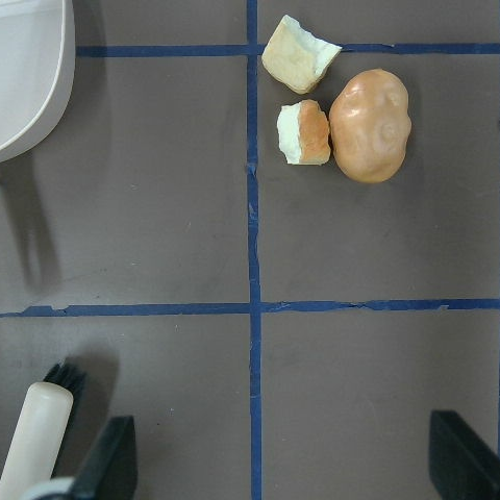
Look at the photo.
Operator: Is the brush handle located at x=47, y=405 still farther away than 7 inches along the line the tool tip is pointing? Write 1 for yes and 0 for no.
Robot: 1
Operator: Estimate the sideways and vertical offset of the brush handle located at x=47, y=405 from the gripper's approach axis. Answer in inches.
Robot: Left: 7.2 inches, down: 4.2 inches.
